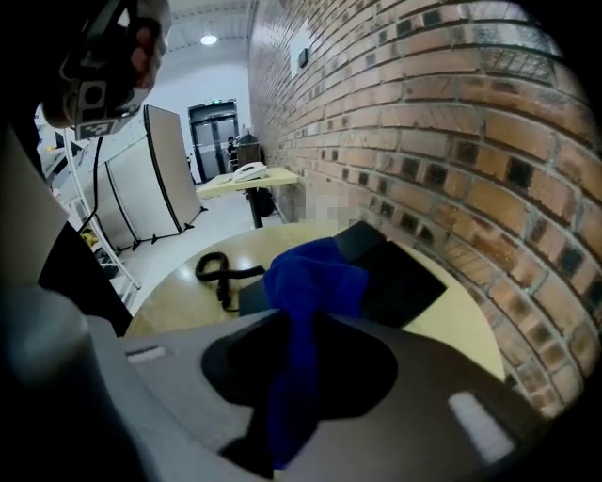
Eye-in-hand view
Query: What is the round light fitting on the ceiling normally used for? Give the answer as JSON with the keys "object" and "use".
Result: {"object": "ceiling light", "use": "lighting the room"}
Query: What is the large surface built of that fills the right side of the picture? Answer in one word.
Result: Bricks
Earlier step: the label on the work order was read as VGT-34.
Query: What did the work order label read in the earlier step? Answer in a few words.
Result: It read VGT-34
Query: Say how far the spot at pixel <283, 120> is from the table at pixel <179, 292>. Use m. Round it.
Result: 1.33
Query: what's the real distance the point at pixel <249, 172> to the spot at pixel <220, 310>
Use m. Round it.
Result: 0.80
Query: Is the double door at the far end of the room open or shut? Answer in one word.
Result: Shut
